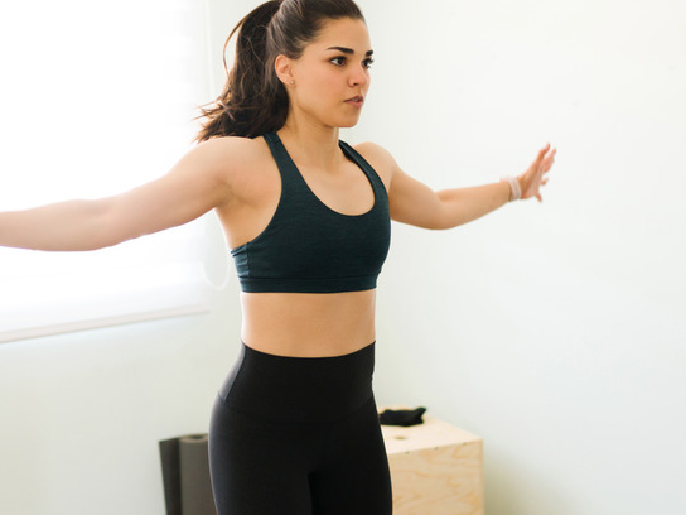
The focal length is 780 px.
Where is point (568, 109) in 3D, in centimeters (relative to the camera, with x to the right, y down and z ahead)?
(63, -41, 221)

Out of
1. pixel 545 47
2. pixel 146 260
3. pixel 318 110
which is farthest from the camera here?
pixel 146 260

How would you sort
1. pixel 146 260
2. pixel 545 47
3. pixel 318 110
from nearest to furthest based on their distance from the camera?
1. pixel 318 110
2. pixel 545 47
3. pixel 146 260

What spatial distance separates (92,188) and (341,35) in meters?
1.52

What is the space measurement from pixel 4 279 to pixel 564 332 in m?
1.76

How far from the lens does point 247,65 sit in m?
1.50

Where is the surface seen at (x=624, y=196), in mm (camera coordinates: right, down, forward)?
(734, -160, 2078)

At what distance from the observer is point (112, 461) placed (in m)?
2.76

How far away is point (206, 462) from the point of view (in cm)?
277

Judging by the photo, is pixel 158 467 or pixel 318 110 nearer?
pixel 318 110

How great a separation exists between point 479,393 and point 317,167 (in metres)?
1.42

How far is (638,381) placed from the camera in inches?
82.0

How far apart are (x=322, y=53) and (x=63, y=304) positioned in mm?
1603

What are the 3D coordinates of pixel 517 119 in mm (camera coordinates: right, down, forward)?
(526, -417, 2384)

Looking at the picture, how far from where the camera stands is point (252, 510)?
133cm

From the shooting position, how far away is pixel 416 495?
7.56 feet

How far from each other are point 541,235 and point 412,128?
748 millimetres

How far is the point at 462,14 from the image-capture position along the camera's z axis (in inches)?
101

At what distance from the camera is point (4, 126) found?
2.47m

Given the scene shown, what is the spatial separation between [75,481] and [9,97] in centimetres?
134

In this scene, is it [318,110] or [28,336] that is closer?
[318,110]

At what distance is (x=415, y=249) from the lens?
2907 mm
